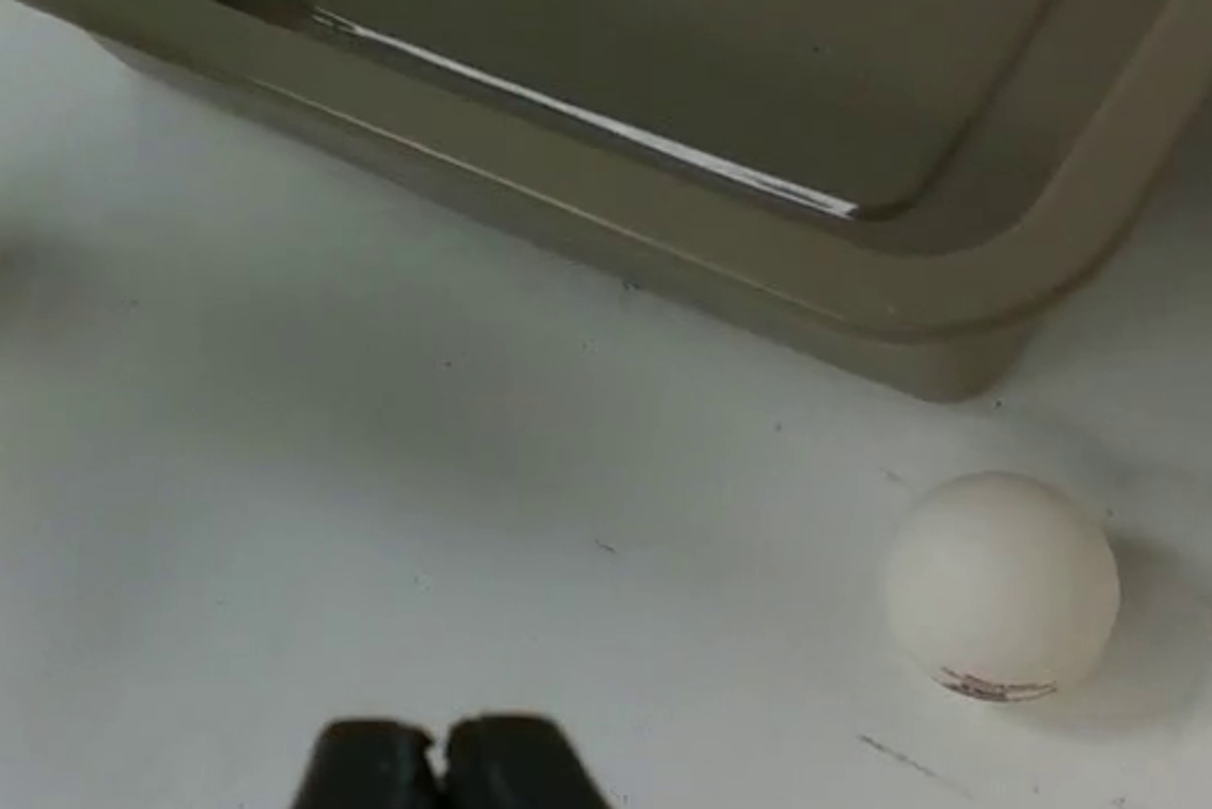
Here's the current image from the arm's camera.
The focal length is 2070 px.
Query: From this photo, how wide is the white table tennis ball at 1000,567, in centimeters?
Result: 3.9cm
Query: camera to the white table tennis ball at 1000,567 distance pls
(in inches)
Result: 14.0in
